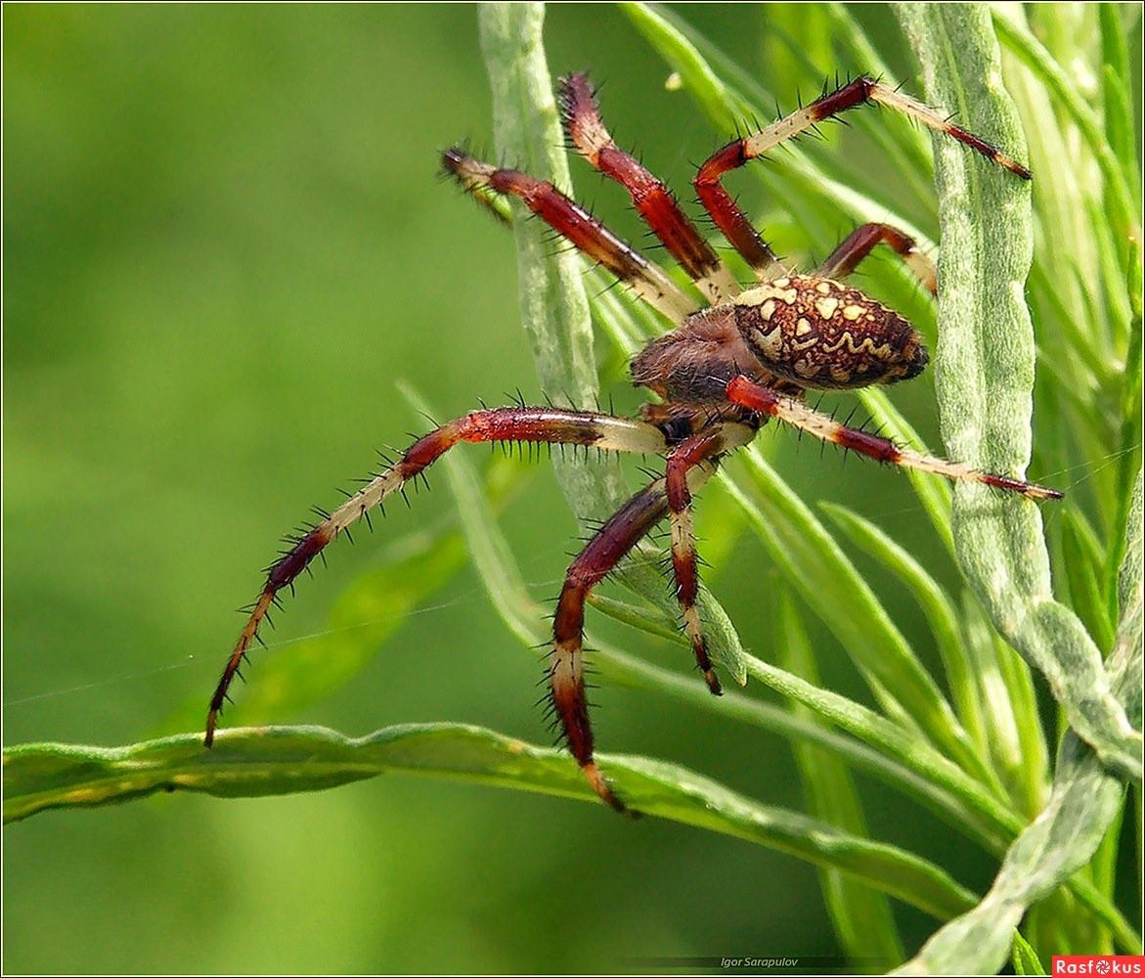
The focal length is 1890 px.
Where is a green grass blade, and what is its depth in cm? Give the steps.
Location: (444, 758)
Endpoints: (12, 751), (966, 896)
Apparent size = √((966 - 12)² + (896 - 751)²) = 965 px
Physical size ≈ 2.4 cm
Distance = focal length · physical size / apparent size = 1890 · 2.4 / 965 = 4.7 cm
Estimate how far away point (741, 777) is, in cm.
8.0
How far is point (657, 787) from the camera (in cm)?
4.7
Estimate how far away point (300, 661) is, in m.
0.059
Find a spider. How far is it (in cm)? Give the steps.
Location: (681, 367)
Endpoints: (205, 738), (944, 120)
Apparent size = √((944 - 205)² + (738 - 120)²) = 963 px
Physical size ≈ 3.1 cm
Distance = focal length · physical size / apparent size = 1890 · 3.1 / 963 = 6.1 cm
